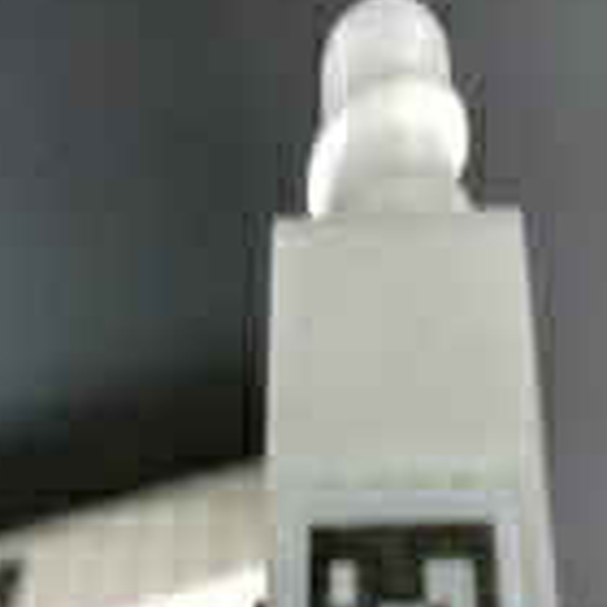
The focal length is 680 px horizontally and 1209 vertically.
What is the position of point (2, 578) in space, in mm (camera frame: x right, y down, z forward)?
(-71, 36, 167)

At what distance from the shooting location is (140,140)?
0.161 m

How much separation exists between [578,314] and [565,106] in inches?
1.21

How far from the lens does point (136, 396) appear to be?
17.0 cm

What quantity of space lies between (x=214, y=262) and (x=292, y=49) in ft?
0.112

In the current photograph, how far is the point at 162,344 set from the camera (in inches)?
6.64

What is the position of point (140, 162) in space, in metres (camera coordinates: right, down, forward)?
(-0.037, -0.018, 0.162)

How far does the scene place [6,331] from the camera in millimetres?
167

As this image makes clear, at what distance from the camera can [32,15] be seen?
156 mm

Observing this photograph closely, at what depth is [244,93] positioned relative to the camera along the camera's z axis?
0.161 meters

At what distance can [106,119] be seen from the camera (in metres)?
0.160

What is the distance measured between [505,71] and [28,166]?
11.2 cm

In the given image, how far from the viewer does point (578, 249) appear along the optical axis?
6.70 inches

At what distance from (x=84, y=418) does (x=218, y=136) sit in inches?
2.00
